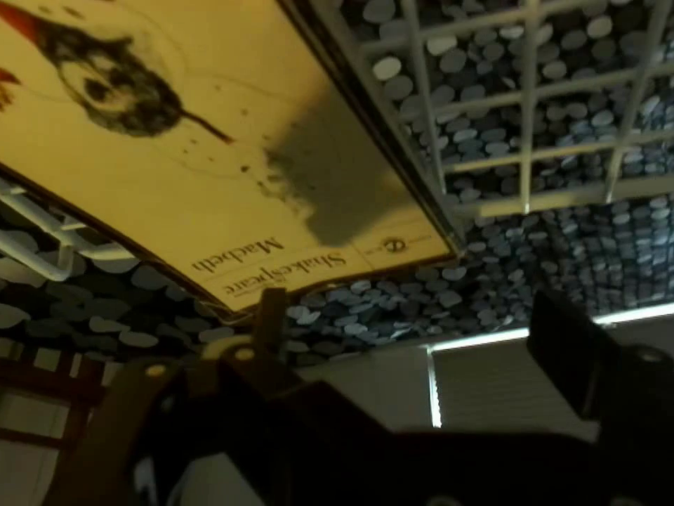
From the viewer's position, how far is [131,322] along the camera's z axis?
3.626 feet

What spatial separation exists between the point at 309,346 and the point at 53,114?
3.810 ft

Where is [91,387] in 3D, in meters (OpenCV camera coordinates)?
(-0.639, 0.351, 1.311)

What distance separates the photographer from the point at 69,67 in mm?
114

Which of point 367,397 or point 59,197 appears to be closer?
point 59,197

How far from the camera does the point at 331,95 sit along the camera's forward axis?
12.1cm

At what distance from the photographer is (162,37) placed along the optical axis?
10.7 centimetres

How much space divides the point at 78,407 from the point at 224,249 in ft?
4.327

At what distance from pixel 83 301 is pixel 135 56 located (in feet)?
3.354

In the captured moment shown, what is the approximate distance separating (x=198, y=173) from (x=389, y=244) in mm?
69

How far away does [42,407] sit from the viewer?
1.241m

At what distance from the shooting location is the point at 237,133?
0.435ft

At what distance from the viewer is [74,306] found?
1.022 metres

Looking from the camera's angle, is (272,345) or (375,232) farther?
(375,232)

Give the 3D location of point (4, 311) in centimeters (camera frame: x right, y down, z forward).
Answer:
(-68.8, 12.1, 103.3)

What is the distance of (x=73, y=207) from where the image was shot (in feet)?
0.527

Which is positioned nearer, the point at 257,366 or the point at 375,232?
the point at 257,366

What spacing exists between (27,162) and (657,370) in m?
0.167

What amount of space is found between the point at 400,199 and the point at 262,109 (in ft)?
0.172

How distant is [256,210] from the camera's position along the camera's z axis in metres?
0.163

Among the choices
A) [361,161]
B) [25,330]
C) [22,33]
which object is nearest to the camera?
[22,33]

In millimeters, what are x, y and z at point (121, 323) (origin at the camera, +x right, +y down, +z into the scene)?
(-471, 155, 1103)

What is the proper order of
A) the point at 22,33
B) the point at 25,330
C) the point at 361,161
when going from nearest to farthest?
the point at 22,33
the point at 361,161
the point at 25,330
